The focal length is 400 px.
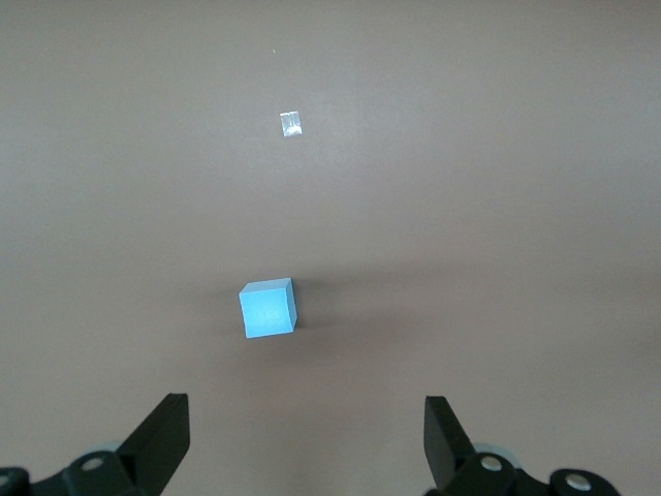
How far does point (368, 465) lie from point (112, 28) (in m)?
0.71

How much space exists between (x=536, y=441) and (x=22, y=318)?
0.79 meters

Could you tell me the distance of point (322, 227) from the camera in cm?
55.1

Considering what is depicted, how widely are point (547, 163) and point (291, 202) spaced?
1.151ft

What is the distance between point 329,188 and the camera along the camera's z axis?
0.54 meters

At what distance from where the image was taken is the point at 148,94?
51.3 centimetres

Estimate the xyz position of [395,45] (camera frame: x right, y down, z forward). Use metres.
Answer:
(0.078, -0.263, 0.506)

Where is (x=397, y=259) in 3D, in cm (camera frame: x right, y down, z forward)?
(8.9, 1.0, 56.2)

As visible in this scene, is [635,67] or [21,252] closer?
[635,67]

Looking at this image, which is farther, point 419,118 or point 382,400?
point 382,400

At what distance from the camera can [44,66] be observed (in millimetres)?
504

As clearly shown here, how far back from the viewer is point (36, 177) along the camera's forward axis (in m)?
0.53

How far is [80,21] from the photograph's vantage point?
19.47 inches

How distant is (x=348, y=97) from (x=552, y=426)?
57.8 centimetres

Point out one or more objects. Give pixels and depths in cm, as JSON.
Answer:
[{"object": "blue block", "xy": [269, 307], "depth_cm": 51.0}]

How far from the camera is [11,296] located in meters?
0.56

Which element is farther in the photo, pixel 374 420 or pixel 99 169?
pixel 374 420

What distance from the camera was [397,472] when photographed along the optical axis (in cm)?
62.9
